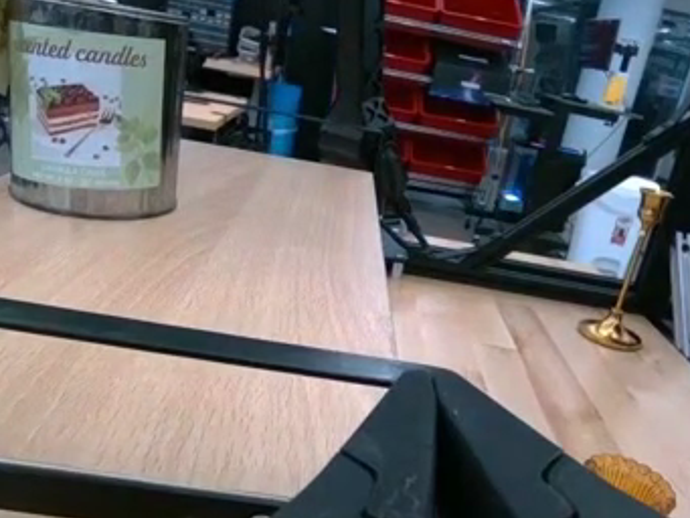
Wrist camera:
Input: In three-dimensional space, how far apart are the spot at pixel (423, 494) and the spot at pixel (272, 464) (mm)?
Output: 92 mm
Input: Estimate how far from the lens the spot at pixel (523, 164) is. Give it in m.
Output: 5.02 m
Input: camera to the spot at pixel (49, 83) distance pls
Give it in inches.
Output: 11 in
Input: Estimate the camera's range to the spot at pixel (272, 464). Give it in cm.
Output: 15 cm
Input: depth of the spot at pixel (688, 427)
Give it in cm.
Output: 52 cm
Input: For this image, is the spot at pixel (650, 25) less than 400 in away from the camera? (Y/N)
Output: Y
